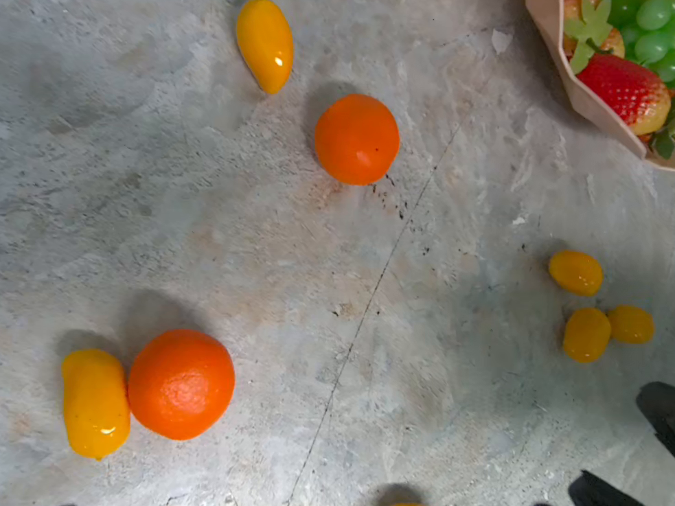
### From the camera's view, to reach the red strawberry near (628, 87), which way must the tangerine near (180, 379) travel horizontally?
right

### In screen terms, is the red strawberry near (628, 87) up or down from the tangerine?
up

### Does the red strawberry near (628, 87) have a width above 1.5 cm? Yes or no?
yes

